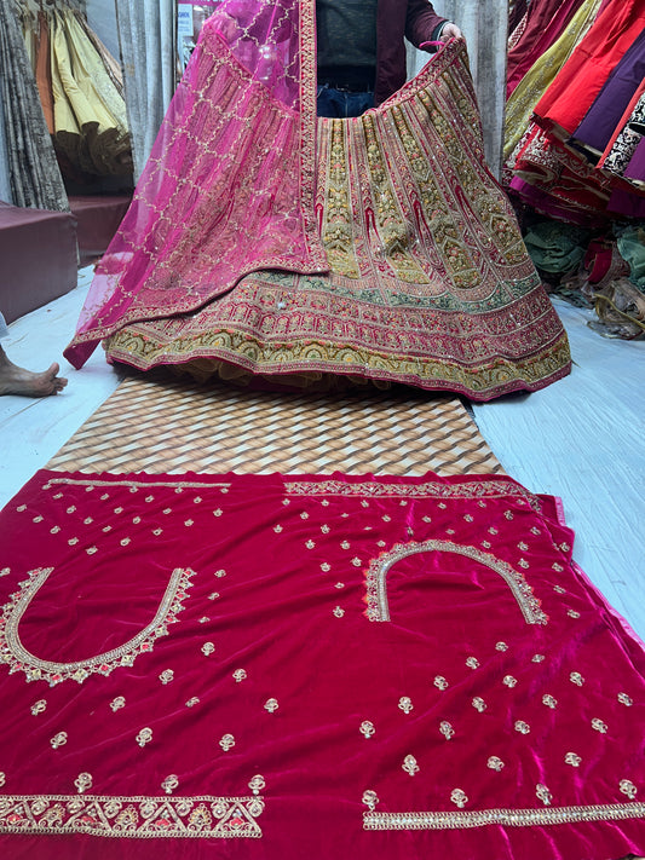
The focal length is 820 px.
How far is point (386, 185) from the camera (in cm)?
277.6
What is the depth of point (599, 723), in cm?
142.5
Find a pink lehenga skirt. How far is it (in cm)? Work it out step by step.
Location: (385, 270)
Edges: (113, 361), (508, 205)
Size in the image = sqrt((508 - 113)**2 + (361 - 205)**2) = 425 px
Physical size ~ 138.0 cm
Depth = focal length * physical size / size in the image = 820 * 138.0 / 425 = 266.3 cm
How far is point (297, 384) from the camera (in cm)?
247.6
